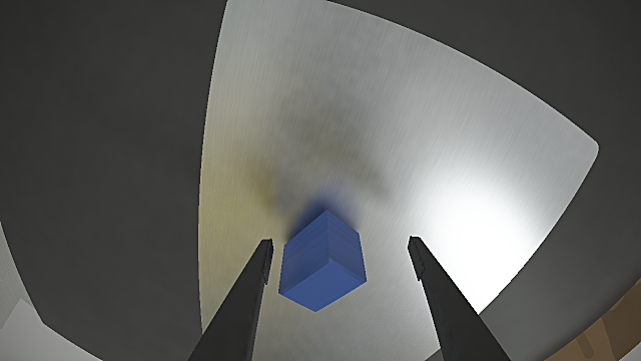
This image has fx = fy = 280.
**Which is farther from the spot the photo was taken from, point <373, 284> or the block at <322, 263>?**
point <373, 284>

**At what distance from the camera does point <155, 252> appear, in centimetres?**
18.5

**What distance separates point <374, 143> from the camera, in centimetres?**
14.2

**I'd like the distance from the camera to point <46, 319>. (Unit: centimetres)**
30.5

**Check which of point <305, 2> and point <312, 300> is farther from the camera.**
point <312, 300>

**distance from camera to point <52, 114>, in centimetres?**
12.5

